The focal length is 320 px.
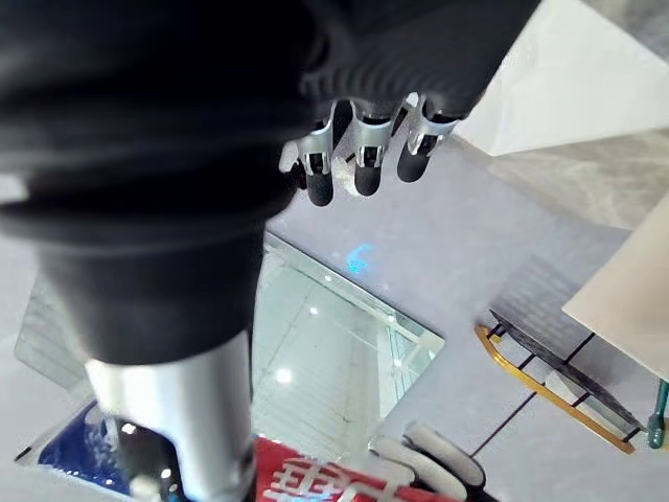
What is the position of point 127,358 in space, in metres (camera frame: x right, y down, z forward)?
(-0.032, 0.015, 0.050)

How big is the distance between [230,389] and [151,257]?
3.0cm

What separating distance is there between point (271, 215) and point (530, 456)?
0.86 metres

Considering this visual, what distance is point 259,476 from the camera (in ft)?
0.60

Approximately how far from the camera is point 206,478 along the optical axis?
0.06 metres

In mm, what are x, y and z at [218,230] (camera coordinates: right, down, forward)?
(-18, -5, 54)

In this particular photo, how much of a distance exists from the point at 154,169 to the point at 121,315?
2.3cm

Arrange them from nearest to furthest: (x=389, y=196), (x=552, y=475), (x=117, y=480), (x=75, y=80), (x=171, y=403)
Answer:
(x=75, y=80)
(x=171, y=403)
(x=117, y=480)
(x=389, y=196)
(x=552, y=475)

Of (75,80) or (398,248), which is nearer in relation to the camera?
(75,80)

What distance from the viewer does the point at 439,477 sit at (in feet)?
0.75

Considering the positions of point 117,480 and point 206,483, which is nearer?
point 206,483

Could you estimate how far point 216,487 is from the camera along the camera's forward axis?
0.07m

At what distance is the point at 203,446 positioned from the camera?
0.06 m

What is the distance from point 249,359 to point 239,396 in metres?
0.01

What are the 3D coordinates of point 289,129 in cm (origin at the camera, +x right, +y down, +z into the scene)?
(-0.6, -2.3, 5.4)

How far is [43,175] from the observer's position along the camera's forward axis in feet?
0.13

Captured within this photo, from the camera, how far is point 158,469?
0.203 feet

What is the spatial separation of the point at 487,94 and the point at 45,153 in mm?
466

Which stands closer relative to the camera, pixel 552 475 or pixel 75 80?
pixel 75 80

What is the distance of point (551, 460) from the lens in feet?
2.15

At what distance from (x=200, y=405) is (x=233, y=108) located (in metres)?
0.05

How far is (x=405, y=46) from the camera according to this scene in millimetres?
48

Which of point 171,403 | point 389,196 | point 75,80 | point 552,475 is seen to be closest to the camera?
point 75,80
